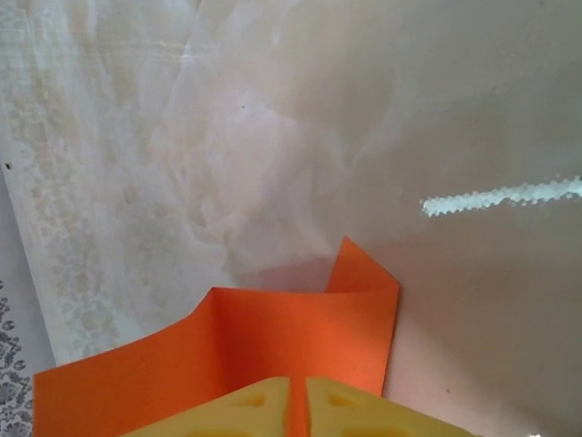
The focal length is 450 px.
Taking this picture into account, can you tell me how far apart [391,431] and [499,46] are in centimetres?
6.4

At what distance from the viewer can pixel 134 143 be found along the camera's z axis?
20.6cm

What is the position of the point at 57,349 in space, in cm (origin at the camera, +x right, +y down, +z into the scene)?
(-29.7, 16.7, 56.6)

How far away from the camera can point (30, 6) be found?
299 mm

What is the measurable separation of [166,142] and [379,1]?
113mm

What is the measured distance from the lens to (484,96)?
0.08 metres

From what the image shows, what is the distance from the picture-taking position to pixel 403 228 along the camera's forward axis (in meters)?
0.10

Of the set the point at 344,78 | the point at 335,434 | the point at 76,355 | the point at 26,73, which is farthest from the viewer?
the point at 76,355

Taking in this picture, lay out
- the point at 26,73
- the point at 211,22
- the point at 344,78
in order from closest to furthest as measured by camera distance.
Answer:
the point at 344,78
the point at 211,22
the point at 26,73

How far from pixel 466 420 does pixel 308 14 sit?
97 mm

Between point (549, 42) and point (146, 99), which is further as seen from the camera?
point (146, 99)

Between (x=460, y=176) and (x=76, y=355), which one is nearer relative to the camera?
(x=460, y=176)

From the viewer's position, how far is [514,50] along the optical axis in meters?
0.07

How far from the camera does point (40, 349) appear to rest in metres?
0.62

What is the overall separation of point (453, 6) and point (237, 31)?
0.07 metres

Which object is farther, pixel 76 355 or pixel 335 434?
pixel 76 355

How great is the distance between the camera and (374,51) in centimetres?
9.2

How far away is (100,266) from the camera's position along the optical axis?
303 millimetres

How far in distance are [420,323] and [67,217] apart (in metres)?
0.33

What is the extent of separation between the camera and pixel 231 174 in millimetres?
146

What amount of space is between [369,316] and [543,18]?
0.07m

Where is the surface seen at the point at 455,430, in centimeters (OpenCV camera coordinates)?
(2.5, 3.2, 6.6)

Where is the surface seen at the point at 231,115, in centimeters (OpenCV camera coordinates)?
(-1.8, -3.1, 13.9)
